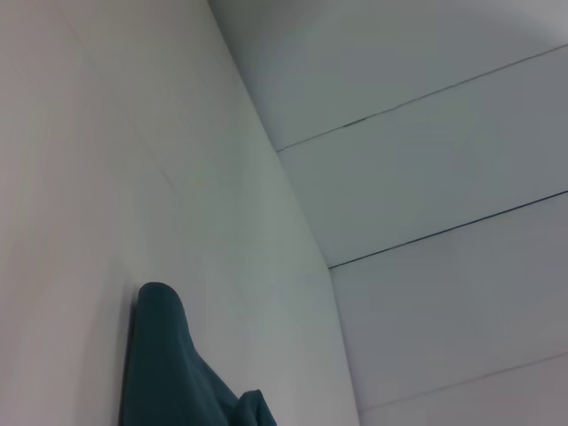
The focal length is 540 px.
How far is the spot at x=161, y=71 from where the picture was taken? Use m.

0.557 metres.

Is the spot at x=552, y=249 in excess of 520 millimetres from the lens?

yes

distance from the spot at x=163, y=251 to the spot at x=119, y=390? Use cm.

The distance is about 13.3 centimetres.

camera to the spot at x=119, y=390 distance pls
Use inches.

The camera is 11.5 inches from the spot at x=119, y=390.

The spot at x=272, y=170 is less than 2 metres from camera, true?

yes

